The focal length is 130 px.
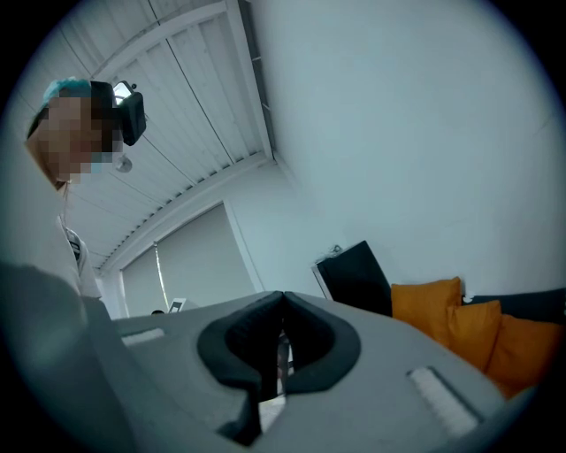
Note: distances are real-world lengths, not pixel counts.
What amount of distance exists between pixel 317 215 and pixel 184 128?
236.2 cm

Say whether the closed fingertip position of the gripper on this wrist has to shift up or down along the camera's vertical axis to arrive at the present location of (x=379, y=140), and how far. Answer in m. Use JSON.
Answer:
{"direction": "up", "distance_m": 0.496}

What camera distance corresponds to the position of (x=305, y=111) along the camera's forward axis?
0.969 meters

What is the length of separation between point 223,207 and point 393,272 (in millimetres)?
2778

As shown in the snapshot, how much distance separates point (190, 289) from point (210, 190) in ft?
6.537

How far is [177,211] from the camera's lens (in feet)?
7.850

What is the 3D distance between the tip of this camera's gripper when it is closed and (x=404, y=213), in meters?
0.847

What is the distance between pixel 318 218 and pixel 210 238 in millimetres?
2000

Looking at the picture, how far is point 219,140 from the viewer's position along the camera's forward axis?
1.834m

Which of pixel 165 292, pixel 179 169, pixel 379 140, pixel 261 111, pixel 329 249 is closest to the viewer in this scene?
pixel 379 140

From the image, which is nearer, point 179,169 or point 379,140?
point 379,140

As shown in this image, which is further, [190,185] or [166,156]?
[190,185]

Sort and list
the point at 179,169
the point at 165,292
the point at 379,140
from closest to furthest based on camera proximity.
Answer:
the point at 379,140 < the point at 179,169 < the point at 165,292

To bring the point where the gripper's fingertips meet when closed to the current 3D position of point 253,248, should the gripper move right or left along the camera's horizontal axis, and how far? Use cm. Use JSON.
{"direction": "left", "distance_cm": 45.2}

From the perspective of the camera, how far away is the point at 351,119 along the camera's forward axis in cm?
61.9

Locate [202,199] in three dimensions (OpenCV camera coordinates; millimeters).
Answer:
(-1620, -521, 2427)

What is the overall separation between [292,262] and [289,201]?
0.969 metres

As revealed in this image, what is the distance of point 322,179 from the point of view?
1.362 meters

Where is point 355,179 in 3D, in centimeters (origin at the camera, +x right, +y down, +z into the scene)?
(52.9, -34.0, 88.4)

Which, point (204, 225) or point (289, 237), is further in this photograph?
point (204, 225)

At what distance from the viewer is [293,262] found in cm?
186.4

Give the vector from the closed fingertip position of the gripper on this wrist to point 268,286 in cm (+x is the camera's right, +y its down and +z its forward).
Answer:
(-20.9, 83.1, 171.8)

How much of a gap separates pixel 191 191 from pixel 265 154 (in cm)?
167.5

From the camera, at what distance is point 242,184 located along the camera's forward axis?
2383 millimetres

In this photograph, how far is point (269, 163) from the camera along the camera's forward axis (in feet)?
8.124

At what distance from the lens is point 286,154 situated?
2.039 metres

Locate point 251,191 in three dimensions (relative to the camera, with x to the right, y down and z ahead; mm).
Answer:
(-567, -605, 2310)
